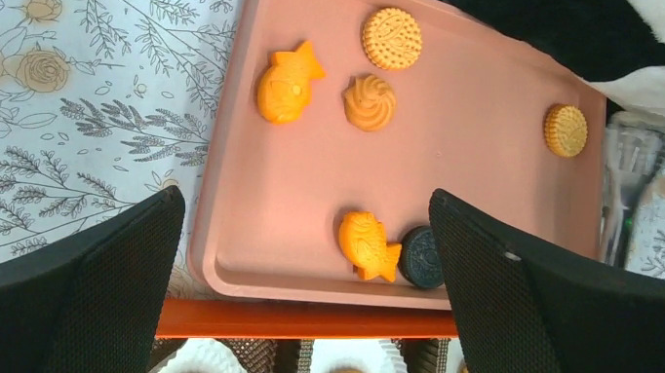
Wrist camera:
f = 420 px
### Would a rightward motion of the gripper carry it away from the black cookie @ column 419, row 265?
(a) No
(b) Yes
a

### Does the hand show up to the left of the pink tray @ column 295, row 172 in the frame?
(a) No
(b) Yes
a

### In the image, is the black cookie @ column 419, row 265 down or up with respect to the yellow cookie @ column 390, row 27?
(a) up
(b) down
b

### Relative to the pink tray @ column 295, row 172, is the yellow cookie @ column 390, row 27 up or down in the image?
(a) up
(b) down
a

